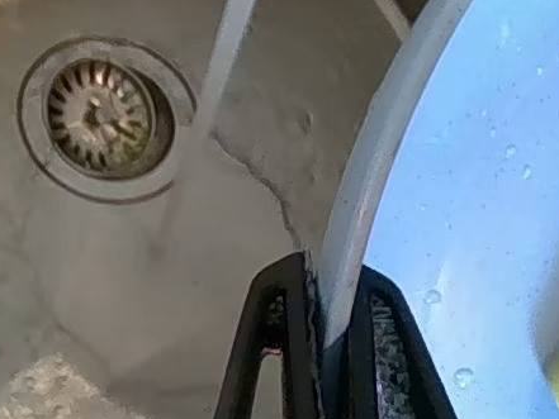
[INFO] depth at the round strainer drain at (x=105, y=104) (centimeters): 54.3
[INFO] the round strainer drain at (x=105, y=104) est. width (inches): 4.0
